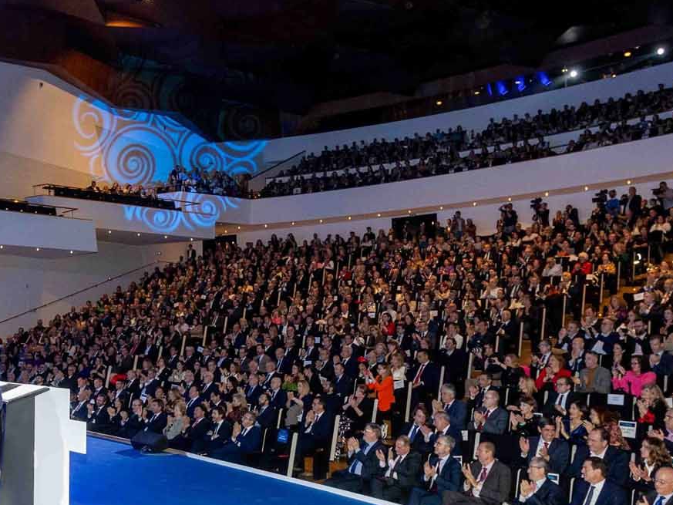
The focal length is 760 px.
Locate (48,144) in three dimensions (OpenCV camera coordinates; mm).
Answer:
(-7839, -2942, 19789)

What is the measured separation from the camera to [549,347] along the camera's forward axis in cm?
927

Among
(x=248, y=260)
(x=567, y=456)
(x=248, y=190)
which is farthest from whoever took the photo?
(x=248, y=190)

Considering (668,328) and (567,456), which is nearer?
(567,456)

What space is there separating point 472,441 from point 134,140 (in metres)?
17.6

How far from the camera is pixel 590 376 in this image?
8369mm

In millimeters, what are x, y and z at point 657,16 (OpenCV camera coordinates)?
(7355, -5515, 19618)

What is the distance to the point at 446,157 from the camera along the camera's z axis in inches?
802

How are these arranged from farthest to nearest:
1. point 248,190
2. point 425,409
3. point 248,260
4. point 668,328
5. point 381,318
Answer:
point 248,190 > point 248,260 > point 381,318 > point 668,328 > point 425,409

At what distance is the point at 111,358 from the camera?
13506 mm

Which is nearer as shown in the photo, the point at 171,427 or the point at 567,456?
the point at 567,456

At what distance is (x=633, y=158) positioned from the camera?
55.4 ft

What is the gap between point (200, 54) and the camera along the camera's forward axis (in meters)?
21.6

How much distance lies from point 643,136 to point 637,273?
16.7 ft

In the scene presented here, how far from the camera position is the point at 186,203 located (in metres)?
21.2

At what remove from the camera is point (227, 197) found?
22.1 meters

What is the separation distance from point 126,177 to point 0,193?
4495mm

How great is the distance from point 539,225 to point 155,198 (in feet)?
33.4

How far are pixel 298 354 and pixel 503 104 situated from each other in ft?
44.3

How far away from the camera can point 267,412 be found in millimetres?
8936

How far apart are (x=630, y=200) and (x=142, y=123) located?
13901mm

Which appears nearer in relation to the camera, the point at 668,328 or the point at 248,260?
the point at 668,328

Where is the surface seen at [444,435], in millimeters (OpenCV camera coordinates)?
(874, 1553, 6596)
